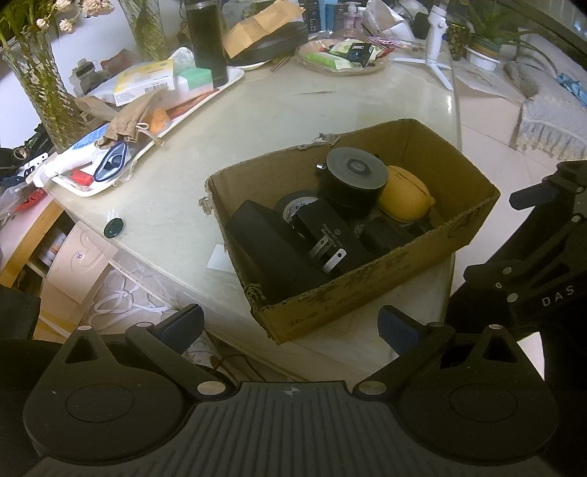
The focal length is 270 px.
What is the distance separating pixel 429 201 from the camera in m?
0.24

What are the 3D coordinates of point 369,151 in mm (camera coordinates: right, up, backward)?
(84, 99, -271)

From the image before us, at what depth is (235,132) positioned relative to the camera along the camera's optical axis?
0.39 metres

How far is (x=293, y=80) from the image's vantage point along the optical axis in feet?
1.61

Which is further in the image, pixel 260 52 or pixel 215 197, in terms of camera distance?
pixel 260 52

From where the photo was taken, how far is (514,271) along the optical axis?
12.6cm

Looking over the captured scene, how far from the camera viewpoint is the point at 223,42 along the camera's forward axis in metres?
0.49

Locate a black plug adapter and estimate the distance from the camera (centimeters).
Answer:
(330, 239), 20.2 centimeters

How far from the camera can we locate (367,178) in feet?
0.72

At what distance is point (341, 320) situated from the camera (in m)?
0.22

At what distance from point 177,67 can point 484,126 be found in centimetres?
139.3

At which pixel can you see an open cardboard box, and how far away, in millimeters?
(364, 280), 175 millimeters

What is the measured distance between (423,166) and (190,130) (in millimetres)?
356

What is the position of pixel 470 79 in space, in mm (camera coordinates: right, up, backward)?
(881, 815, -939)

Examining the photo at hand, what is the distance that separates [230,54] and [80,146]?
0.36 meters

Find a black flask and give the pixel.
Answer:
(206, 40)

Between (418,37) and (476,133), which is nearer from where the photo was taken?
(418,37)

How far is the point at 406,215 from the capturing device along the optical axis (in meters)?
0.24

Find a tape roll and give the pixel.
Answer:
(293,205)

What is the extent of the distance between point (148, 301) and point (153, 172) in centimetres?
49.1

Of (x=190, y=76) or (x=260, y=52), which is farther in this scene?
(x=260, y=52)

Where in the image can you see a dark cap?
[113, 228]

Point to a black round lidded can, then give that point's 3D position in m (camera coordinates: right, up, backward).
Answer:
(352,172), at (0.051, 0.061, -0.221)
